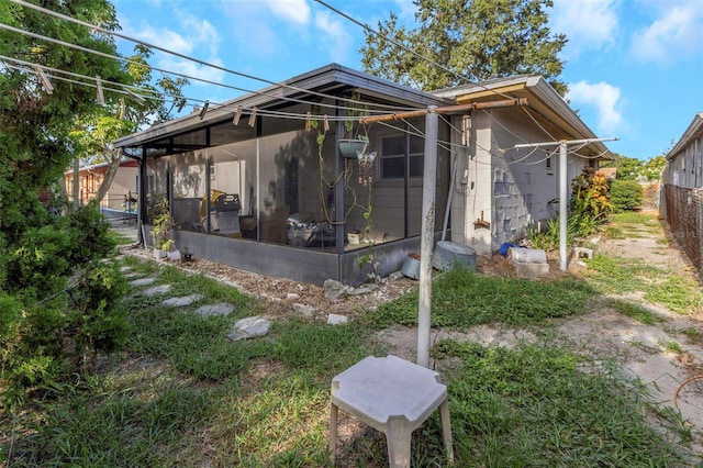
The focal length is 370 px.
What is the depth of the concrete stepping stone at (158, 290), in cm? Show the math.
Edges: (141, 293), (171, 287)
Physical size ~ 38.5 cm
Apparent size = sqrt((171 - 141)**2 + (293 - 287)**2) = 31 px
Depth = focal length * physical size / apparent size = 370 * 38.5 / 31 = 459.5 cm
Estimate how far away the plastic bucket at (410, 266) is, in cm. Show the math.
Edges: (413, 253), (413, 279)
Physical size ~ 36.5 cm
Apparent size = 279 - 253 = 26 px
Depth = focal length * physical size / apparent size = 370 * 36.5 / 26 = 519.4 cm
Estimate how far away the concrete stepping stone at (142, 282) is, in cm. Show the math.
Edges: (130, 284), (155, 279)
Physical size ~ 36.8 cm
Apparent size = sqrt((155 - 130)**2 + (284 - 279)**2) = 25 px
Depth = focal length * physical size / apparent size = 370 * 36.8 / 25 = 544.6 cm
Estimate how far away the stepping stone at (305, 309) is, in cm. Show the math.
Edges: (292, 307), (315, 312)
Physical size ~ 24.5 cm
Apparent size = sqrt((315 - 292)**2 + (312 - 307)**2) = 24 px
Depth = focal length * physical size / apparent size = 370 * 24.5 / 24 = 377.7 cm
